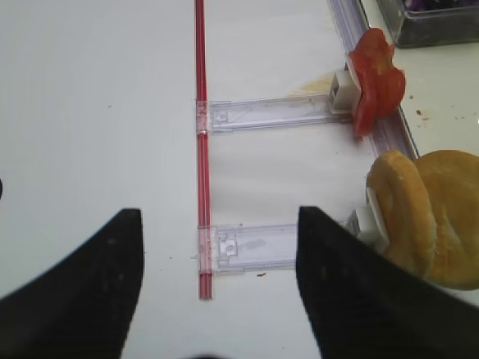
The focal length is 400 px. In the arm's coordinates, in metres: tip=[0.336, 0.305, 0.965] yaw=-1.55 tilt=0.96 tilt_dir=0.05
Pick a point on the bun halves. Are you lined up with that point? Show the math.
Bun halves: at (423, 215)
Where the gripper would land if it went straight down: (229, 339)
Offset right in the image ≈ 0.116 m
Offset up in the image ≈ 0.051 m
Image right, in the arm's axes = (cos(yaw), sin(yaw)) = (cos(-1.55), sin(-1.55)) = (0.021, -1.000)
Image up, in the arm's axes = (-sin(yaw), cos(yaw)) = (1.000, 0.021)
Move = offset right × image right + offset up × image up = 0.116 × (0.021, -1.000) + 0.051 × (1.000, 0.021) = (0.053, -0.115) m
New position = tip + move = (0.336, 0.305) + (0.053, -0.115) = (0.389, 0.190) m
Length of the move = √(0.053² + (-0.115)²) = 0.127 m
Lined up (within 0.02 m)? 0.127 ≥ 0.02, so no
